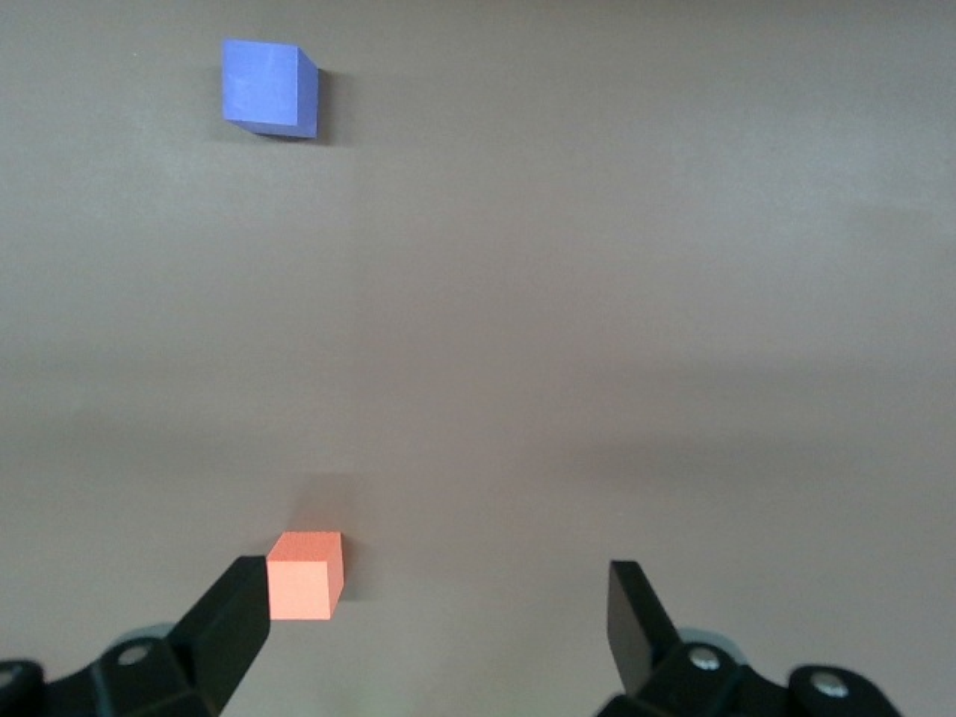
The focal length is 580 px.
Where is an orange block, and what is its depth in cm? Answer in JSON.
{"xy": [303, 563], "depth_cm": 54.6}
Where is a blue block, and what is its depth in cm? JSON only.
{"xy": [271, 81], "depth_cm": 45.6}
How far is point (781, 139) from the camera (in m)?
0.531
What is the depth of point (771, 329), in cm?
56.7
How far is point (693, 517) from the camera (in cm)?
60.6
